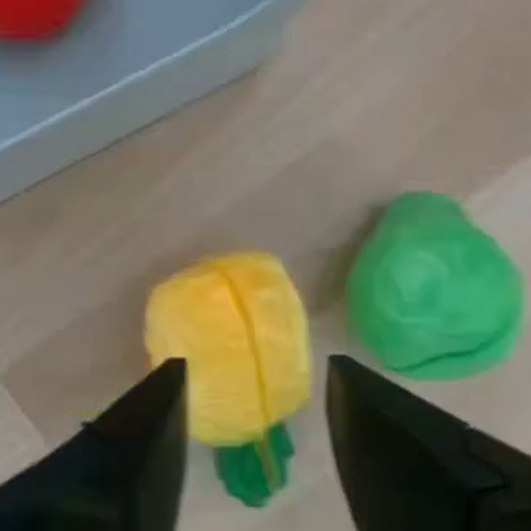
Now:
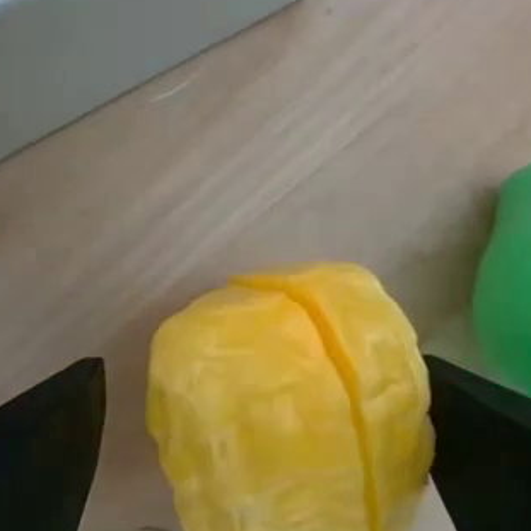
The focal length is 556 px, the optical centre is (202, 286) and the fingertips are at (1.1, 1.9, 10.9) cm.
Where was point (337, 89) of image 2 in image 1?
[275, 133]
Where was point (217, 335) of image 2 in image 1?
[182, 294]
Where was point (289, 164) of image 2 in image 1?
[238, 184]
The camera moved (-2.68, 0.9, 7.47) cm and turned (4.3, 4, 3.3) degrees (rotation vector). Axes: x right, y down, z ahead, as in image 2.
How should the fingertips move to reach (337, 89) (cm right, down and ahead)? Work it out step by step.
In image 1: (275, 133)
Lens distortion: small
Corrected for the turn = (275, 133) rotated by (-4.3, -4, -3.3) degrees = (227, 175)
Parallax in x = 227 − 337 = -110 px
Pixels from centre = 227 − 202 = 25 px
Depth = (focal length × move right − pixels from centre × move ahead) / parallax = (556 × (-2.68) − 25 × 7.47) / (-110) = (-1490.08 − 186.75) / (-110) = -1676.83 / (-110) = 15.2 cm
Right of the camera = (x − centre x) × depth / focal length = (337 − 202) × 15.2 / 556 = 3.7 cm
Down from the camera = (y − centre y) × depth / focal length = (89 − 286) × 15.2 / 556 = -5.4 cm
From the fingertips = (right, down, depth) − fingertips = (3.7, -5.4, 15.2) − (1.1, 1.9, 10.9) = (2.6, -7.3, 4.3) cm
If I closed now, would that point be between the fingertips? no
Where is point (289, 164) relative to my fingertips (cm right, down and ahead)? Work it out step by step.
In image 1: (238, 184)
Lens distortion: small
Corrected for the turn = (238, 184) rotated by (-4.3, -4, -3.3) degrees = (194, 226)
Parallax in x = 194 − 289 = -95 px
Pixels from centre = 194 − 202 = -8 px
Depth = (focal length × move right − pixels from centre × move ahead) / parallax = (556 × (-2.68) − (-8) × 7.47) / (-95) = (-1490.08 − (-59.76)) / (-95) = -1430.32 / (-95) = 15.1 cm
Right of the camera = (x − centre x) × depth / focal length = (289 − 202) × 15.1 / 556 = 2.4 cm
Down from the camera = (y − centre y) × depth / focal length = (164 − 286) × 15.1 / 556 = -3.3 cm
From the fingertips = (right, down, depth) − fingertips = (2.4, -3.3, 15.1) − (1.1, 1.9, 10.9) = (1.3, -5.2, 4.2) cm
If I closed now, would that point be between the fingertips? no
